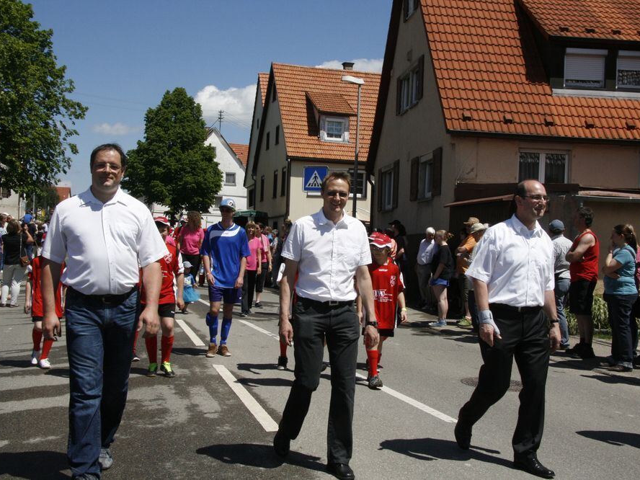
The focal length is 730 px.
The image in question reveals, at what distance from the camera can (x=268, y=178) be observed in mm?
42452

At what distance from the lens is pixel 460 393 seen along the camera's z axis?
309 inches

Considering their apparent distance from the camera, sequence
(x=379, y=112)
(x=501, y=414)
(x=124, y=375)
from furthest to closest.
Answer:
(x=379, y=112) > (x=501, y=414) > (x=124, y=375)

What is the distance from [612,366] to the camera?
985 cm

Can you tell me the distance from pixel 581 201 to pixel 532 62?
305 inches

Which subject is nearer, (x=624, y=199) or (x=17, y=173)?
(x=624, y=199)

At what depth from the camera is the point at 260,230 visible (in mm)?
17539

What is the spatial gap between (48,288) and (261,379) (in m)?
3.97

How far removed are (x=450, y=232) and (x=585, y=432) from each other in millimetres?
12888

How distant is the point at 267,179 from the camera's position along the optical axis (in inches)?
1680

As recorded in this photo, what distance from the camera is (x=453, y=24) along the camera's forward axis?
71.4 ft

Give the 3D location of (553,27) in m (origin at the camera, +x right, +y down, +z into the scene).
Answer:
(6.56, -5.98, 20.54)

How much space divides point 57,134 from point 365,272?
40.6 m

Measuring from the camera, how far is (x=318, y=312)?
4.92 m

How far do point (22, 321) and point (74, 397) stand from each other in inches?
397

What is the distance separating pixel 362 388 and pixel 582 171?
47.4ft

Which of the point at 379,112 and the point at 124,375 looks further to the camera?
the point at 379,112

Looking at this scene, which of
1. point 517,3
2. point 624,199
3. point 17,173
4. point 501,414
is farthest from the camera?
point 17,173

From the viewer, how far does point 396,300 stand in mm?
8380

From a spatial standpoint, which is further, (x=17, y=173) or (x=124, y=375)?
(x=17, y=173)

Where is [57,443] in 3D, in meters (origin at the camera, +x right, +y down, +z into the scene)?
(-1.96, 1.52, 5.42)

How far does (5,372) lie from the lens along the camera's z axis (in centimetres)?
830

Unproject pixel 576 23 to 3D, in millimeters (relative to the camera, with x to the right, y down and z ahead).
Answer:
(7377, -6219, 20950)
